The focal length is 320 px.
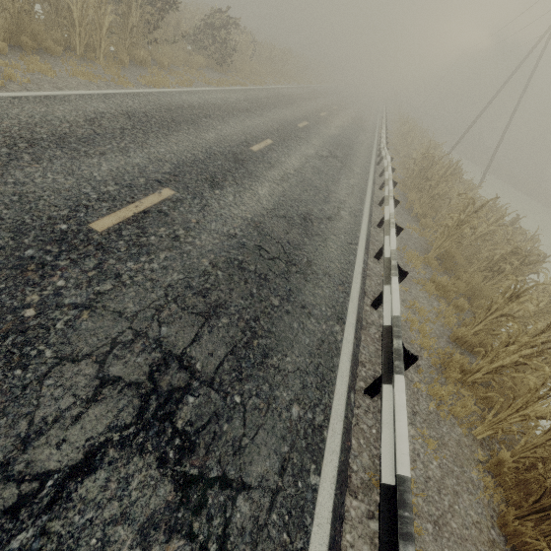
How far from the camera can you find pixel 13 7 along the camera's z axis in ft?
25.2

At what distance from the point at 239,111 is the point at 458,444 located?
11.4 metres

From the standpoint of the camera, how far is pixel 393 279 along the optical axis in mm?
4771

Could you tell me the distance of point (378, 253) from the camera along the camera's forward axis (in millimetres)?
7360

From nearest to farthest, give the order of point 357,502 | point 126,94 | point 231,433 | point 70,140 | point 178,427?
point 178,427, point 231,433, point 357,502, point 70,140, point 126,94

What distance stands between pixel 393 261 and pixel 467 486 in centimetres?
314

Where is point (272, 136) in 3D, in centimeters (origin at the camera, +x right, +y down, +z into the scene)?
(-11, -461, 1060)

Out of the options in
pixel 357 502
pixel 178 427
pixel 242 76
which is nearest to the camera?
pixel 178 427

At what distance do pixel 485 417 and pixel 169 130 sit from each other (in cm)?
830

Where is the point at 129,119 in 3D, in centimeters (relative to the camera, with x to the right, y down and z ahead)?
(-321, -341, 693)

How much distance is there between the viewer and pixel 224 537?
7.33 ft

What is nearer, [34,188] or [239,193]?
[34,188]

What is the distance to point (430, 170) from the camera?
41.2ft

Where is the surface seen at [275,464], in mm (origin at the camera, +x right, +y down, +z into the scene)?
(-2, 1698, 2789)

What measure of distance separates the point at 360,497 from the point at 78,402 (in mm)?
2737

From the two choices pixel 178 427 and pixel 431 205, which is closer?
pixel 178 427

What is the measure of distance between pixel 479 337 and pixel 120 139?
784 cm

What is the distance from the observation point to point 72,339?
109 inches

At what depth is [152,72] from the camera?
1124 centimetres

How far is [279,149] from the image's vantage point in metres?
9.84

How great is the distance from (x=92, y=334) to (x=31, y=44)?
8887mm

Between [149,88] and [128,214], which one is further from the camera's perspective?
[149,88]
